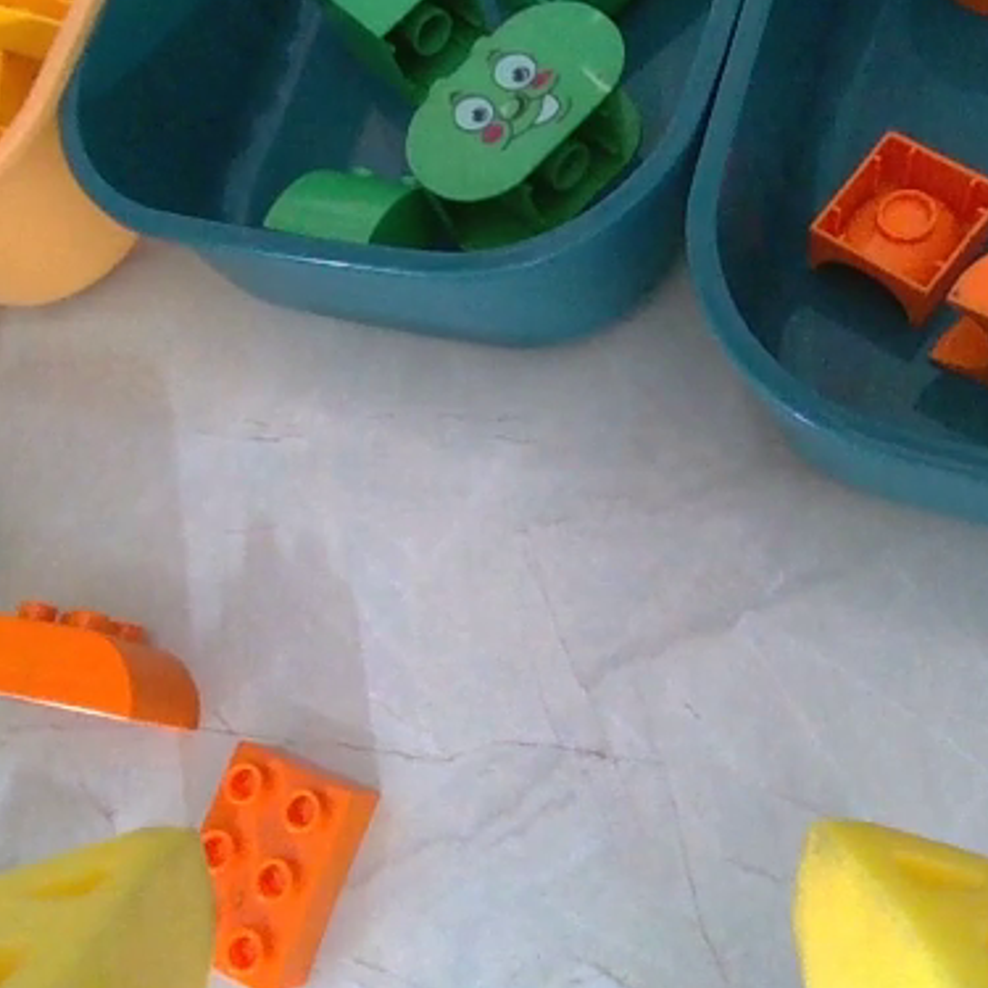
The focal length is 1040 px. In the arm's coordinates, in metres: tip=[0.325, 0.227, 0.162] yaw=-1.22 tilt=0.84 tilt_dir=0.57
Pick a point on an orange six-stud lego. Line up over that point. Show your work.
Orange six-stud lego: pixel (283, 868)
Where the gripper would land: (659, 873)
Gap right in the picture ≈ -0.080 m
Gap up in the picture ≈ 0.002 m
Picture right, in the arm's axes = (cos(yaw), sin(yaw)) = (cos(-1.22), sin(-1.22)) = (0.344, -0.939)
Picture up, in the arm's axes = (-sin(yaw), cos(yaw)) = (0.939, 0.344)
Move = gap right × picture right + gap up × picture up = -0.080 × (0.344, -0.939) + 0.002 × (0.939, 0.344) = (-0.026, 0.076) m
Goal = tip + move = (0.325, 0.227) + (-0.026, 0.076) = (0.299, 0.303) m
Distance to move = √((-0.026)² + 0.076²) = 0.080 m
Already lined up (within 0.02 m)? 0.080 ≥ 0.02, so no
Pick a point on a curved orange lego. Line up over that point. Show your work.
Curved orange lego: pixel (61, 665)
Where the gripper would land: (659, 873)
Gap right in the picture ≈ -0.137 m
Gap up in the picture ≈ 0.048 m
Picture right, in the arm's axes = (cos(yaw), sin(yaw)) = (cos(-1.22), sin(-1.22)) = (0.344, -0.939)
Picture up, in the arm's axes = (-sin(yaw), cos(yaw)) = (0.939, 0.344)
Move = gap right × picture right + gap up × picture up = -0.137 × (0.344, -0.939) + 0.048 × (0.939, 0.344) = (-0.002, 0.145) m
Goal = tip + move = (0.325, 0.227) + (-0.002, 0.145) = (0.323, 0.372) m
Distance to move = √((-0.002)² + 0.145²) = 0.145 m
Already lined up (within 0.02 m)? 0.145 ≥ 0.02, so no
